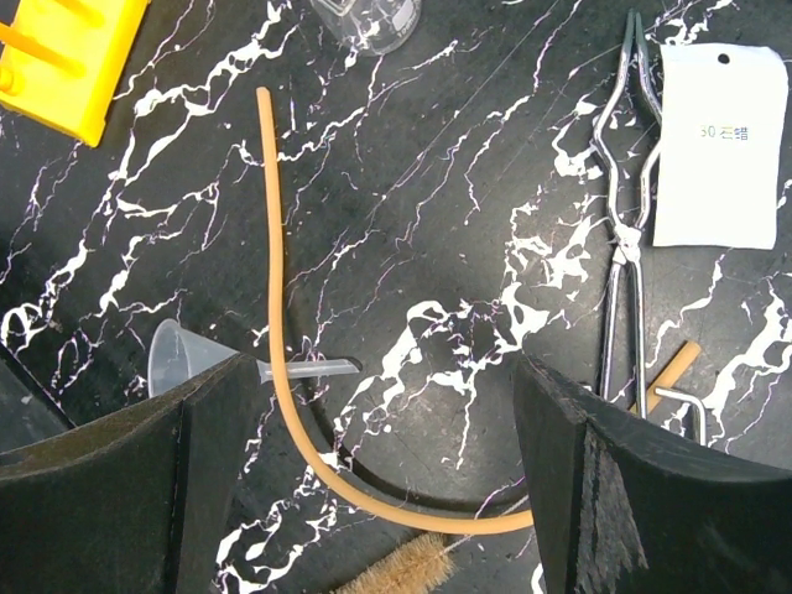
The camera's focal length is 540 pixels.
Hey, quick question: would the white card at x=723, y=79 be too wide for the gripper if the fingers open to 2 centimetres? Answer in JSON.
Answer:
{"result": true}
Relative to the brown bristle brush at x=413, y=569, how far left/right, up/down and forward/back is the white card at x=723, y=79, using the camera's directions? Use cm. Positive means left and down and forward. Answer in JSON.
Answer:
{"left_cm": -14.5, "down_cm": -24.3, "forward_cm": -2.8}
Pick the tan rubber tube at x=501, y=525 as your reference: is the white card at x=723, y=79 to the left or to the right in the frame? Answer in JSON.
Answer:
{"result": "right"}
